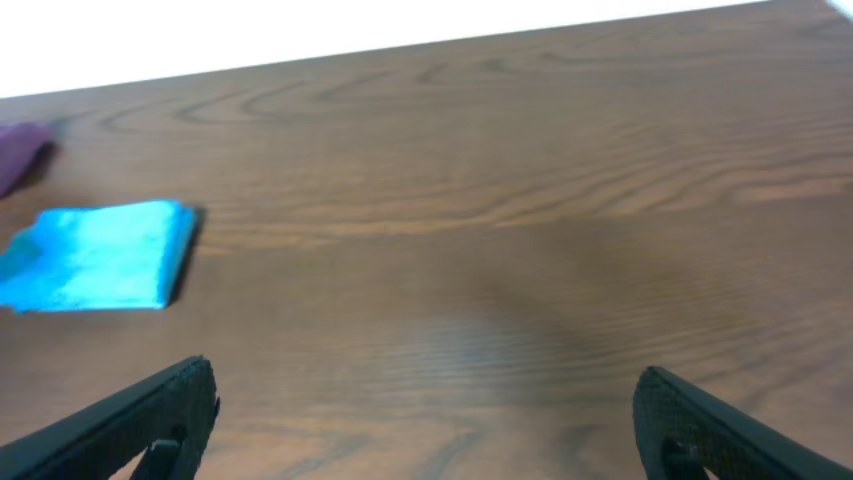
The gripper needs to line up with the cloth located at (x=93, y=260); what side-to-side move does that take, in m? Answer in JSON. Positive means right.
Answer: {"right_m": -0.30}
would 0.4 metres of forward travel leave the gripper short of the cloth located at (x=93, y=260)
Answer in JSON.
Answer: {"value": false}
